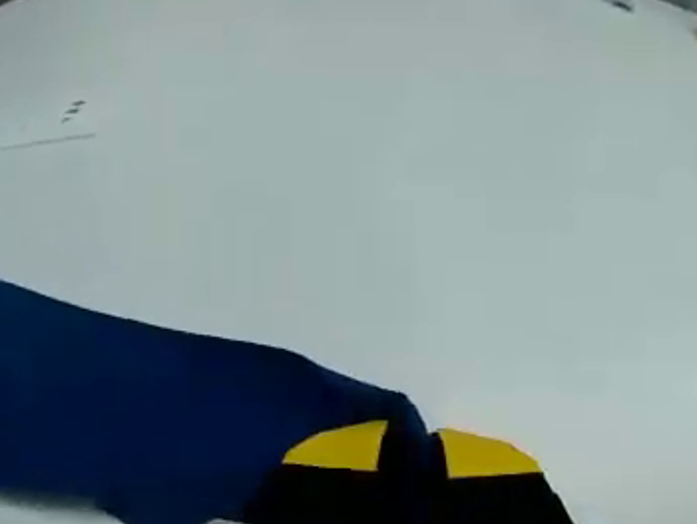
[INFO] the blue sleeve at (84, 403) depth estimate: 0.13 m
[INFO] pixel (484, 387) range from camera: 0.13 m
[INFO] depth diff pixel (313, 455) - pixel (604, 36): -0.26 m
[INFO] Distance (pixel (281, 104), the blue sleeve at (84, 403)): 0.19 m
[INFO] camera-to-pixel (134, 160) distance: 0.20 m
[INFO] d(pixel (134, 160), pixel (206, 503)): 0.17 m
